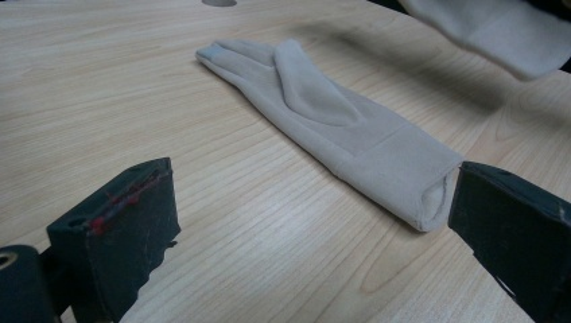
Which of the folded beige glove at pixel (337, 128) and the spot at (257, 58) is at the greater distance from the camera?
spot at (257, 58)

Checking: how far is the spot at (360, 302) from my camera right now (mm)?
128

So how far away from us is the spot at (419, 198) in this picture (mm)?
177

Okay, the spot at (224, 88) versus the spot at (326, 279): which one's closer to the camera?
spot at (326, 279)

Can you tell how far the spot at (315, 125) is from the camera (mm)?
223

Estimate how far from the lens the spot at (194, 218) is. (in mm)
150

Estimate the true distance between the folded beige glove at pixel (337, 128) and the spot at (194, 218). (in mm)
125

